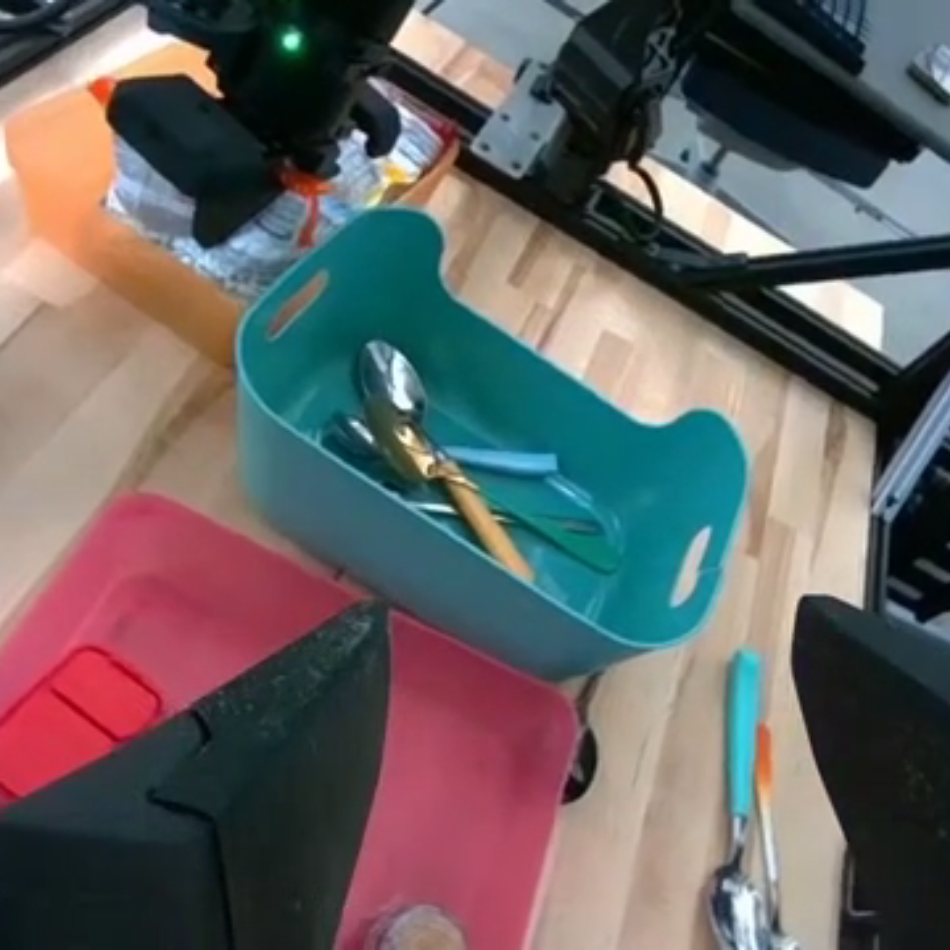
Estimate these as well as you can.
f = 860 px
Query: Is the red box at pixel (59, 719) found on the right side of the jaws from the camera's view? Return a boolean.
Result: False
Query: Before grasping the crinkly packet at pixel (270, 246), does the gripper need to go left? Return a boolean.
Result: True
Query: How far must you still advance to be level with the red box at pixel (59, 719)? Tell me briefly.
Result: Estimated 0.178 meters.
Query: Moving forward 0.75 meters along where it's aimed, does the hand stay short of the crinkly packet at pixel (270, 246)? Return a boolean.
Result: False
